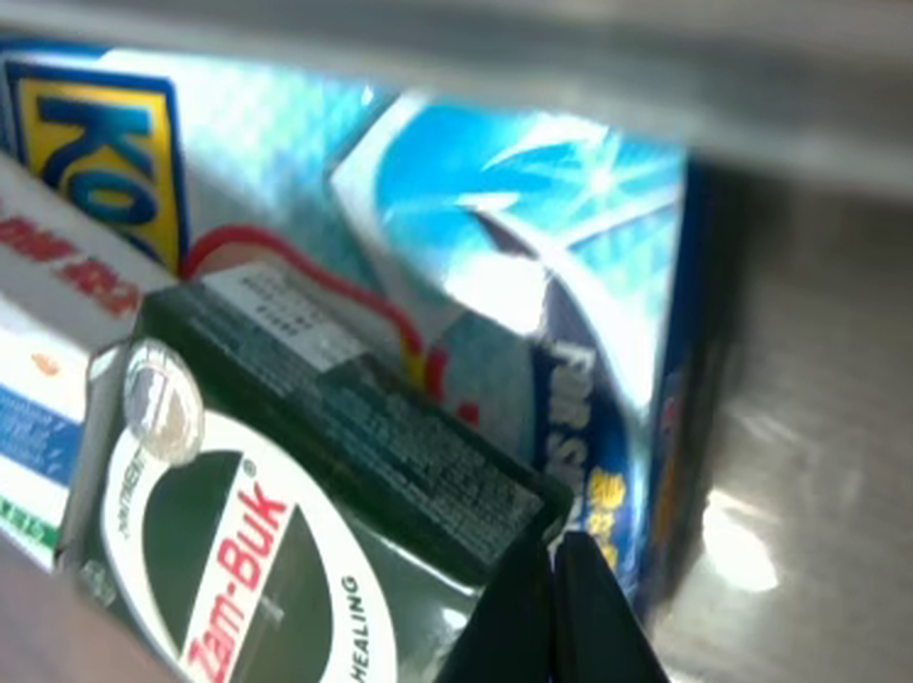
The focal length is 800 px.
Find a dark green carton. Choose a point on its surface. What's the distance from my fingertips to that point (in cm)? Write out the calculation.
Where the fingertips would meet: pixel (547, 597), depth ≈ 9.5 cm
Dark green carton: pixel (308, 515), depth ≈ 10.6 cm
Forward = object depth - fingertip depth = 10.6 - 9.5 = 1.1 cm
Right of the fingertips ≈ -3.2 cm
Down from the fingertips ≈ -0.7 cm
Distance = √(forward² + right² + down²) = √(1.1² + (-3.2)² + (-0.7)²) = 3.5 cm
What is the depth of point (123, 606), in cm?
12.3
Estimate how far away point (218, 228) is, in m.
0.130
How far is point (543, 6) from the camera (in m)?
0.128
